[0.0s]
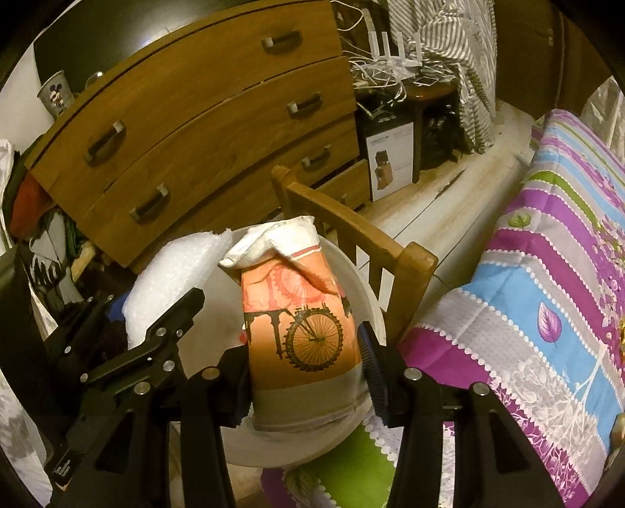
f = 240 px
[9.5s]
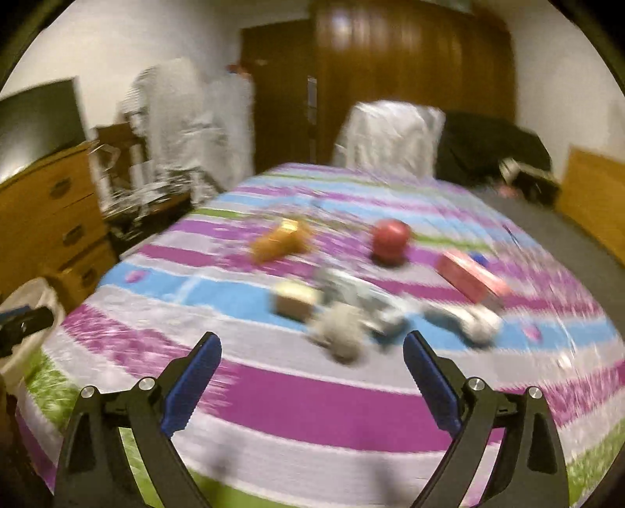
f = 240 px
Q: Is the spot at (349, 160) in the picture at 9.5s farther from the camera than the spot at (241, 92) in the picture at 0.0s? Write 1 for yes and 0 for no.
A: 1
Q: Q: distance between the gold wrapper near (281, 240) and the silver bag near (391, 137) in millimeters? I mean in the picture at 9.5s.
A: Roughly 1347 mm
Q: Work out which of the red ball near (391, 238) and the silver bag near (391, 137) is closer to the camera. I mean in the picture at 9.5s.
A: The red ball
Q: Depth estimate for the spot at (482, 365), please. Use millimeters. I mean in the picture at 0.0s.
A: Roughly 162 mm
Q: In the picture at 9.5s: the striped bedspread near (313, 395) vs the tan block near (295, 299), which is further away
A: The tan block
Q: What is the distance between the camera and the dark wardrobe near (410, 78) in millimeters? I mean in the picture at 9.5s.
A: Roughly 1421 mm
